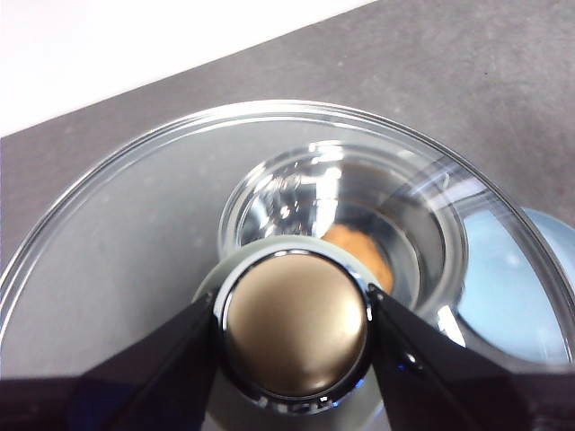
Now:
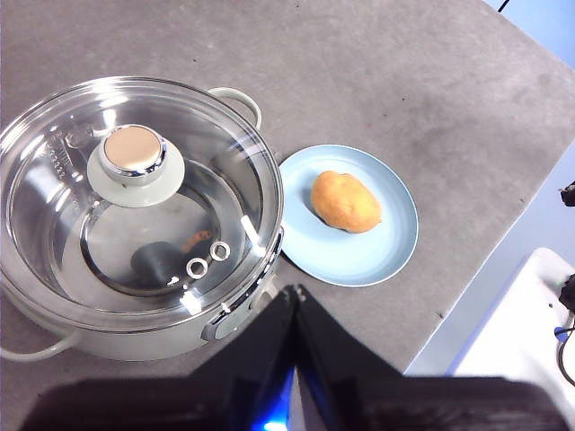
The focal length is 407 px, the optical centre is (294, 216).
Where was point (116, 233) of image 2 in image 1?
hidden
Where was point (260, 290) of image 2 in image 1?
hidden
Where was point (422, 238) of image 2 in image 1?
out of view
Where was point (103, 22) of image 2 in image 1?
[309, 90]
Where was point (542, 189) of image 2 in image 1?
out of view
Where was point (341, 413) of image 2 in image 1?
on the gripper
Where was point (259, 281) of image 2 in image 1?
hidden
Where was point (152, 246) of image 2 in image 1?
hidden
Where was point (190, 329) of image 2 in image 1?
hidden
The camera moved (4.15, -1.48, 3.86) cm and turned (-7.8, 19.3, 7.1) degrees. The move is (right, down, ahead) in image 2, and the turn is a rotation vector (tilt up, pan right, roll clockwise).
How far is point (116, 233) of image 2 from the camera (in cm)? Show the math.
Match in image 1: hidden, so can't triangulate
Depth ~ 43.2 cm
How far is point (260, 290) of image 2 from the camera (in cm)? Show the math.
Match in image 1: hidden, so can't triangulate
Depth ~ 37.1 cm
